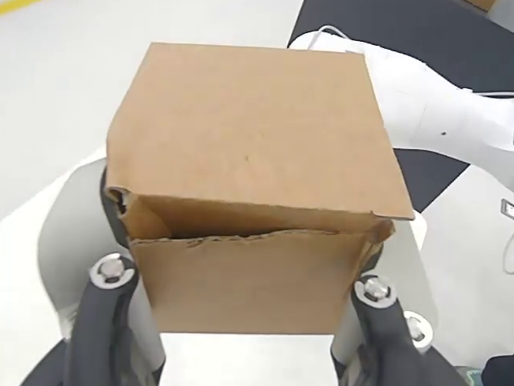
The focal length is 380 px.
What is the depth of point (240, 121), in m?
0.113
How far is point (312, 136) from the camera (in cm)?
11.0
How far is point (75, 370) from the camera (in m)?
0.070
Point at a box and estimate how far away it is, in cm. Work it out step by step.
Location: (255, 183)
Endpoints: (106, 186), (406, 192)
Size in pixels = √((406 - 106)² + (192 - 186)²) = 300 px
Physical size ≈ 7.7 cm
Distance from the camera = focal length · physical size / size in pixels = 380 · 7.7 / 300 = 9.8 cm
